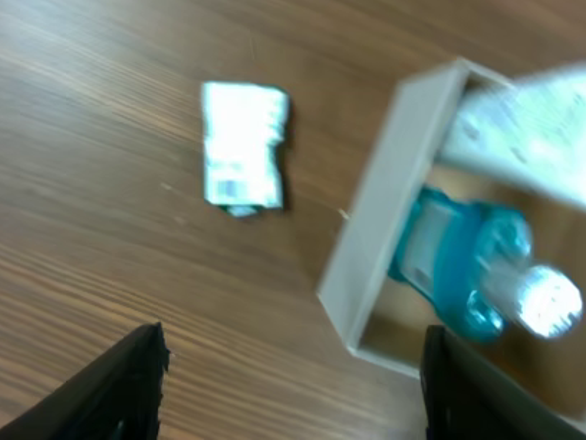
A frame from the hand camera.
Q: How far apart sideways are the gripper tips and the blue mouthwash bottle at column 463, row 260, and in what direction? I need it in centimeters.
A: right by 8.9 centimeters
Q: Would the blue mouthwash bottle at column 463, row 260 remain out ahead of the end effector after it moves 30 centimeters forward?
A: no
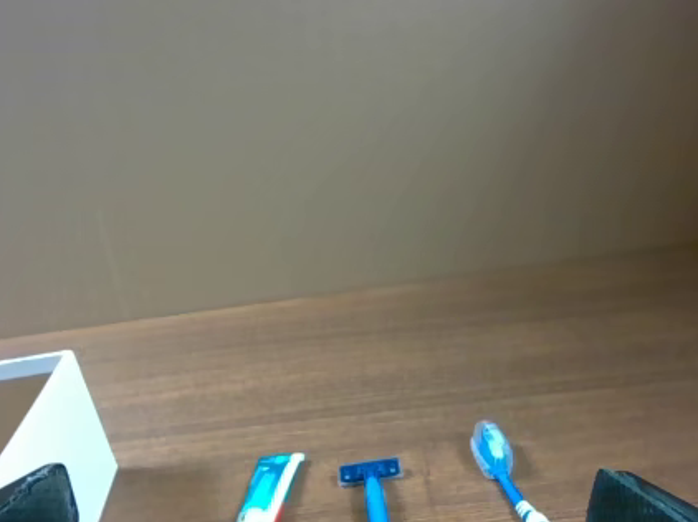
Q: How far apart sideways are the gripper tips and the blue toothbrush at column 492, row 451, and in what direction? I need it in centimeters.
A: right by 9.2 centimeters
Q: Would the blue toothbrush at column 492, row 451 remain out ahead of the end effector after it moves 12 centimeters forward?
A: yes
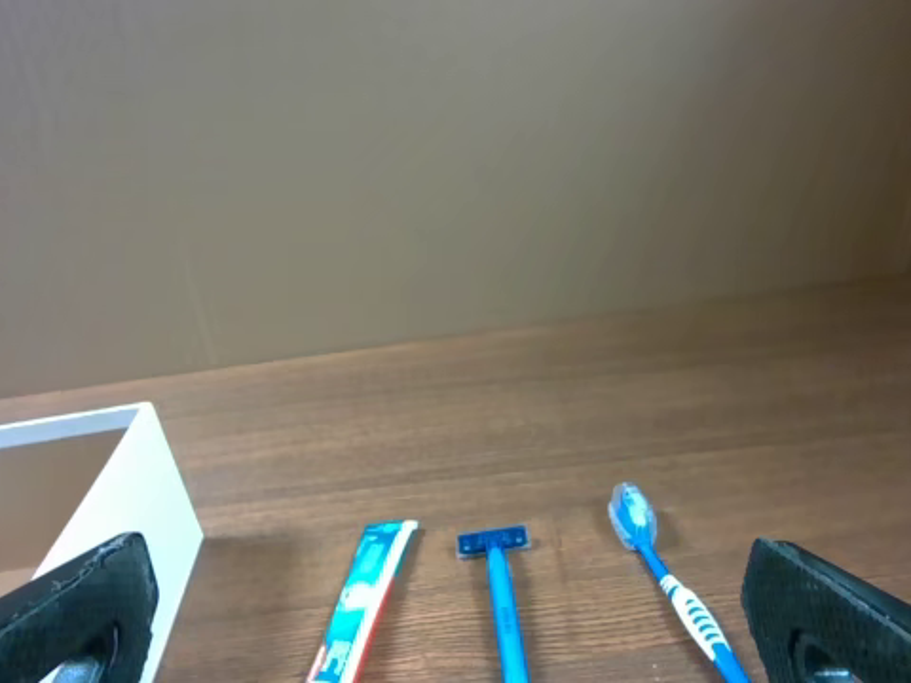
Q: How far apart sideways are the gripper tips and the toothpaste tube at column 388, row 534, and in what direction? I need it in centimeters.
A: left by 4.7 centimeters
Q: Would the blue toothbrush at column 632, row 518 remain out ahead of the end effector after it moves 10 centimeters forward?
A: yes
